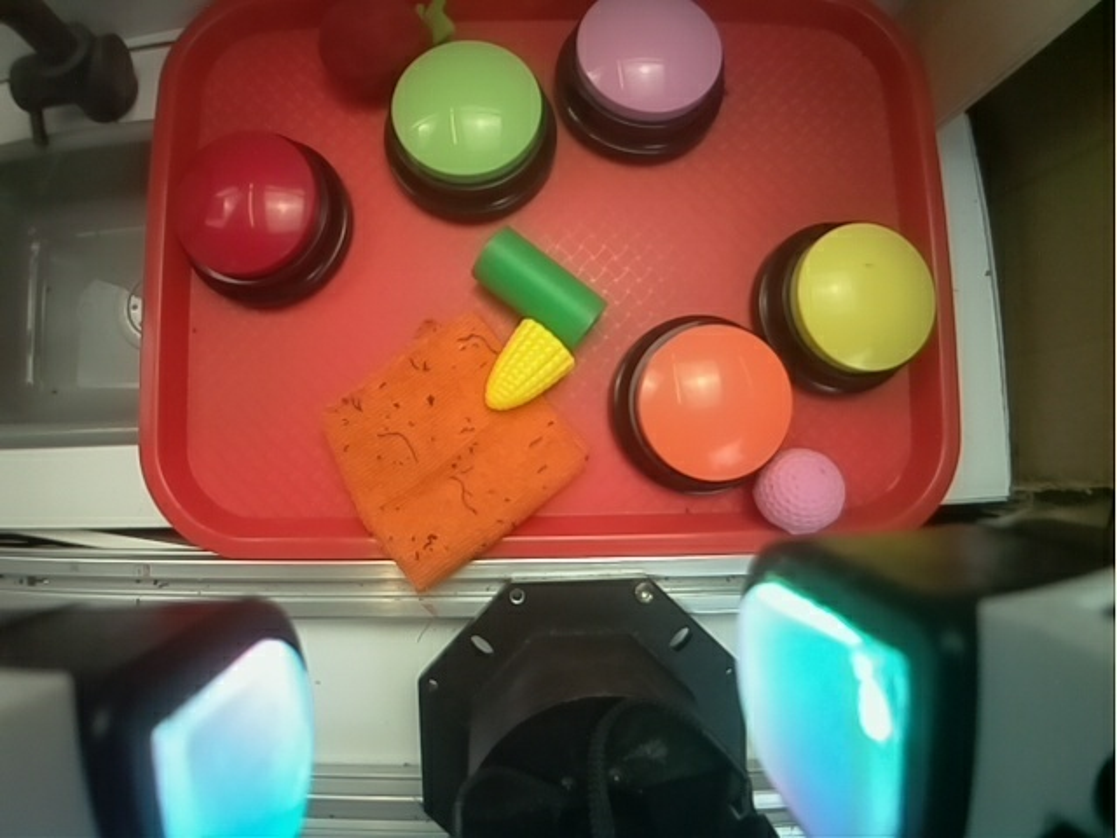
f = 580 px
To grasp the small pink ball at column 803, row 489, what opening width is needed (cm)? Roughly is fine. 4 cm
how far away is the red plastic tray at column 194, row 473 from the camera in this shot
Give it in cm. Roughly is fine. 28 cm
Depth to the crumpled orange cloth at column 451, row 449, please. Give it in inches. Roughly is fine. 11 in
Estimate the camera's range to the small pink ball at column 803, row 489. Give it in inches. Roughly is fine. 10 in
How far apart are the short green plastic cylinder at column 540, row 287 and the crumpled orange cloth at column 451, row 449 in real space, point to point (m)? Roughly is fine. 0.09 m
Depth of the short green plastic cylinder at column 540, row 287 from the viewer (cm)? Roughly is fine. 26 cm
